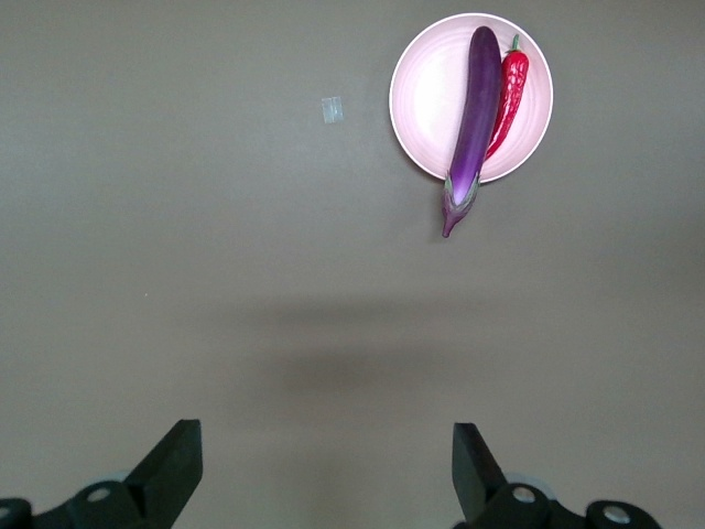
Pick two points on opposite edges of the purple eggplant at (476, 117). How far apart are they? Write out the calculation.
True size ≈ 22.4 cm
Edge pixels: (457, 221), (492, 31)
Size in the image = √((492 − 457)² + (221 − 31)²) = 193 px
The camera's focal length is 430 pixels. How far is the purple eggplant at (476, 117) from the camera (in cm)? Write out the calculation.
Depth = focal length × true size ÷ size in the image = 430 × 22.4 ÷ 193 = 49.9 cm
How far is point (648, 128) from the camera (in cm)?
53.7
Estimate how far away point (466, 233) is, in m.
0.559
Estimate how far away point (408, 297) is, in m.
0.572
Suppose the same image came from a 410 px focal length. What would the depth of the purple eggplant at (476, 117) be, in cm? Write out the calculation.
Depth = focal length × true size ÷ size in the image = 410 × 22.4 ÷ 193 = 47.6 cm
